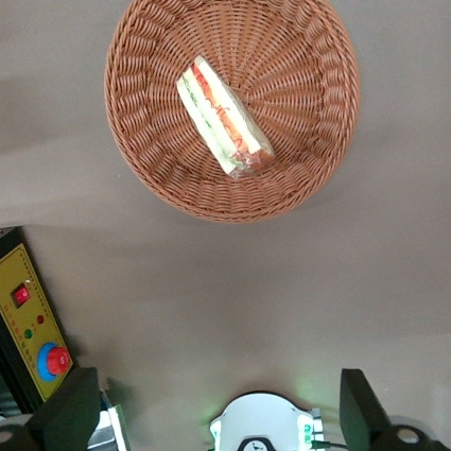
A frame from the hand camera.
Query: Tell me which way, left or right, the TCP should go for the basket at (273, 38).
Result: right
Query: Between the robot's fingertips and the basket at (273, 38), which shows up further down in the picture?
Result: the robot's fingertips
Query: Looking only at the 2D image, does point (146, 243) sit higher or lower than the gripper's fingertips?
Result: higher
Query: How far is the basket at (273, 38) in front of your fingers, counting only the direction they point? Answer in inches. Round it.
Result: 14
